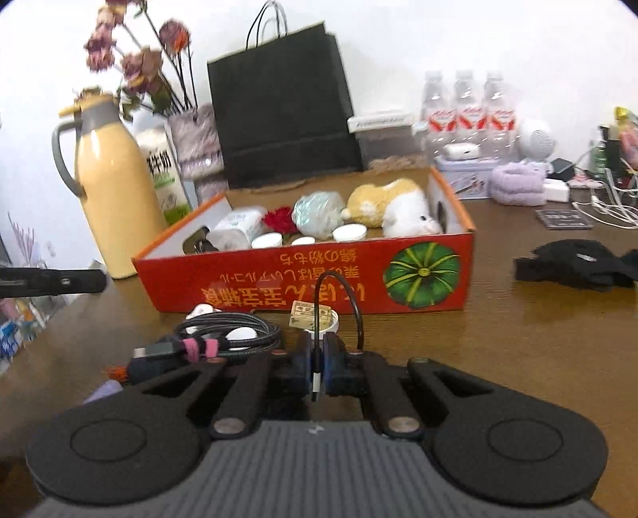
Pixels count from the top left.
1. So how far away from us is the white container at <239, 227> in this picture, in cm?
38.0 cm
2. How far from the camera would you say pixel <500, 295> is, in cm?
22.7 cm
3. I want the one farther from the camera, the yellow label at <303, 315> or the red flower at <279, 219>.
the red flower
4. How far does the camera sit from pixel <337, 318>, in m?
0.242 m
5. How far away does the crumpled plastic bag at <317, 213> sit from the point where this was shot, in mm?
369 mm
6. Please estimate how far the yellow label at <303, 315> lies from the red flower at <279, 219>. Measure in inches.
8.3 in
